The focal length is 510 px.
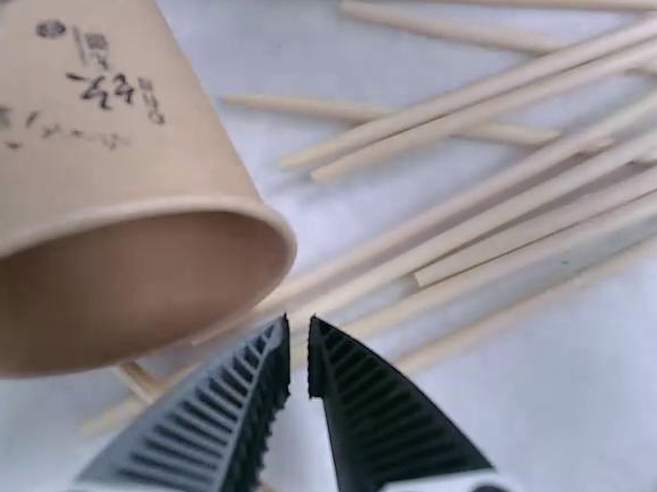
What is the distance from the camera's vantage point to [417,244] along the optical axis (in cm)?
14.5

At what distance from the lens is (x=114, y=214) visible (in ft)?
0.239

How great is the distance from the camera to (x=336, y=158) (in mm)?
151

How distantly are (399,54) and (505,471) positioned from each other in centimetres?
11.9

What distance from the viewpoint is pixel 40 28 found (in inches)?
3.63

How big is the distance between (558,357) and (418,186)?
0.058 m

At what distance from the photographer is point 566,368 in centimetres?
13.5

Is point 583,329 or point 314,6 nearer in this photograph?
point 583,329

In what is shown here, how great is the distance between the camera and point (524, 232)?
0.141m

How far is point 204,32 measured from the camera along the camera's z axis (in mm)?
161

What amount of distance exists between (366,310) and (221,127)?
0.065 m

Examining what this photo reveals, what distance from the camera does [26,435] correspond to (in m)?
0.145

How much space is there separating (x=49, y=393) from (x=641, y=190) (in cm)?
17.5

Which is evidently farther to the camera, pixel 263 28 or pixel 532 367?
pixel 263 28

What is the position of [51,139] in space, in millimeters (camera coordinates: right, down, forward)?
(-44, -17, 80)

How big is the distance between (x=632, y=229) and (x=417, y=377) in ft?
0.231

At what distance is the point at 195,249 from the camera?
0.135m

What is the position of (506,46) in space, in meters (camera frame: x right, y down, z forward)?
(0.052, -0.059, 0.150)

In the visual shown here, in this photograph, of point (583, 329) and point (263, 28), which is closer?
point (583, 329)

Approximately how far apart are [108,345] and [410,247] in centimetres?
8.4

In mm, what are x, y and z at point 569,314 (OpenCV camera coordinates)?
(64, 18, 137)
